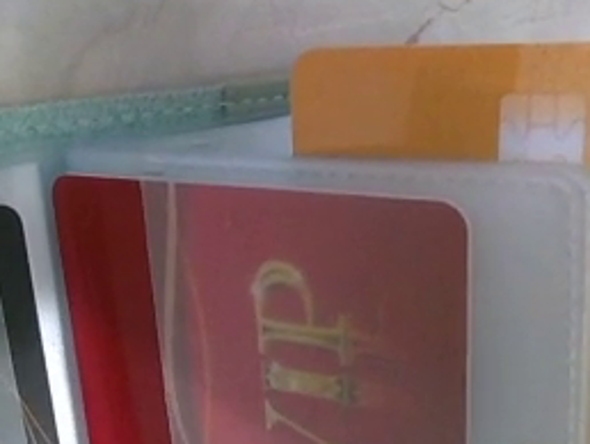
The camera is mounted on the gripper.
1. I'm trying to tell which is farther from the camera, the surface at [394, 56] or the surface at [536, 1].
the surface at [536, 1]
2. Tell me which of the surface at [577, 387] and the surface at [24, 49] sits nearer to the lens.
the surface at [577, 387]
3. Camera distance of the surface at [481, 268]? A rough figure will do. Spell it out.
four inches
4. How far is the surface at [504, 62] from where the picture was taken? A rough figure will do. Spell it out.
four inches
